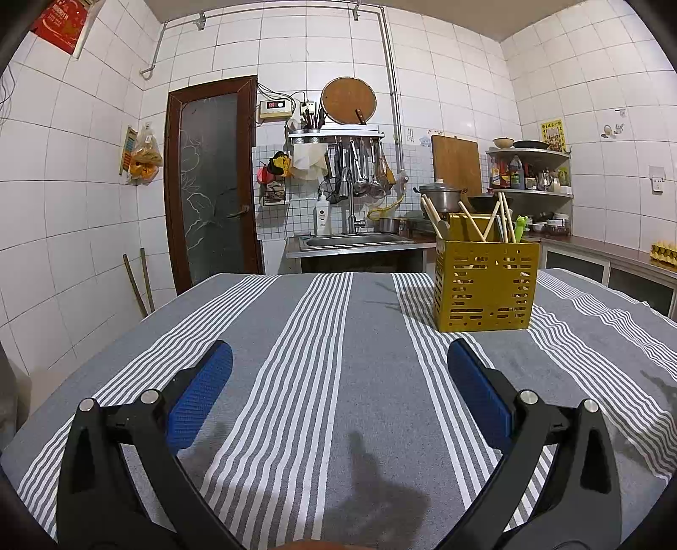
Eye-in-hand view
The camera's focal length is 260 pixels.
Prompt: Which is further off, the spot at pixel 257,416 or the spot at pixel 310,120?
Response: The spot at pixel 310,120

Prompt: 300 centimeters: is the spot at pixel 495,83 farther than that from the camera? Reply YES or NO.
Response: NO

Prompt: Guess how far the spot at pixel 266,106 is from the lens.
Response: 135 centimeters

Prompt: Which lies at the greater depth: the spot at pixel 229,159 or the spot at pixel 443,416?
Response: The spot at pixel 229,159

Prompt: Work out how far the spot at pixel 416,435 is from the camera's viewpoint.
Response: 17 centimeters

